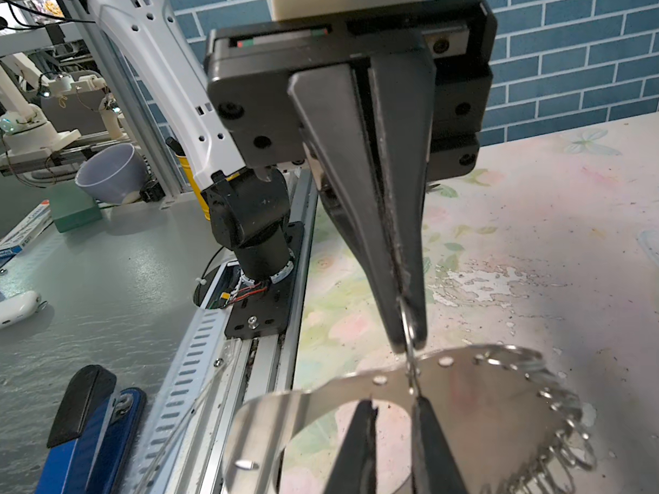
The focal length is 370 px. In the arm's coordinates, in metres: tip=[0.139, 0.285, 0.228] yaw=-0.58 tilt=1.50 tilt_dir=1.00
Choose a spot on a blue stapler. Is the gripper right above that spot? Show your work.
Blue stapler: at (84, 441)
Going straight down, the gripper lands: below the picture
Error right in the picture ≈ -0.270 m
Error up in the picture ≈ 0.103 m
Picture right, in the arm's axes = (cos(yaw), sin(yaw)) = (cos(-0.58), sin(-0.58)) = (0.836, -0.548)
Picture up, in the arm's axes = (-sin(yaw), cos(yaw)) = (0.548, 0.836)
Move = error right · picture right + error up · picture up = -0.270 · (0.836, -0.548) + 0.103 · (0.548, 0.836) = (-0.169, 0.234) m
New position = tip + move = (0.139, 0.285) + (-0.169, 0.234) = (-0.030, 0.519) m
Length of the move = √((-0.169)² + 0.234²) = 0.289 m
Lined up (within 0.02 m)? 0.289 ≥ 0.02, so no
